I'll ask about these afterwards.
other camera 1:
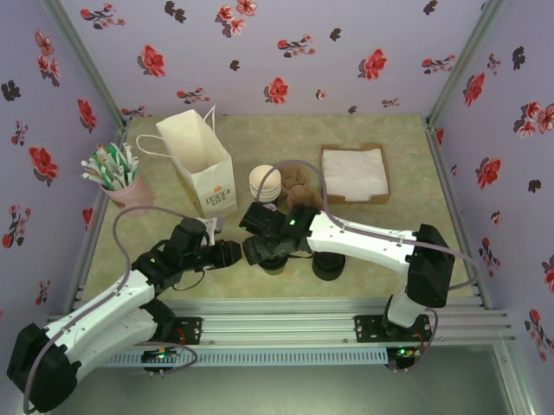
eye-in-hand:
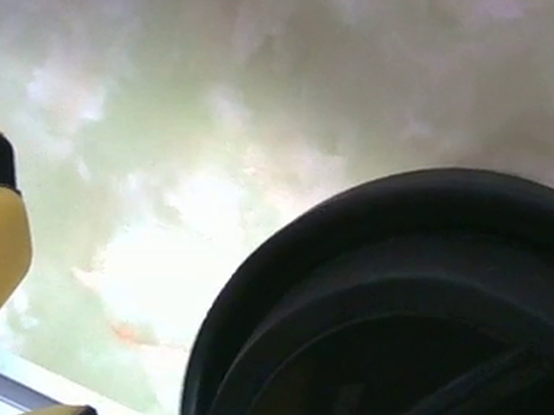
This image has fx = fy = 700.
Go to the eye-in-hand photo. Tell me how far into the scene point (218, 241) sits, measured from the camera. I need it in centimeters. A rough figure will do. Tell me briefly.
The camera is separated from point (218, 241) by 23 cm.
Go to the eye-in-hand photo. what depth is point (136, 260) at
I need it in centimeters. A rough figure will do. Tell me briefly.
Seen from the camera, point (136, 260) lies at a depth of 24 cm.
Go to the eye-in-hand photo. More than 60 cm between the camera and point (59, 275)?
no
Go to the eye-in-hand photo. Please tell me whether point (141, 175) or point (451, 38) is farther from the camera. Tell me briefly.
Of point (141, 175) and point (451, 38), the more distant from the viewpoint is point (141, 175).
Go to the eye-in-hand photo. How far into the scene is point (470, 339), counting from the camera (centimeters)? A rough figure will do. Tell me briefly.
The distance between the lens and point (470, 339) is 9 cm.
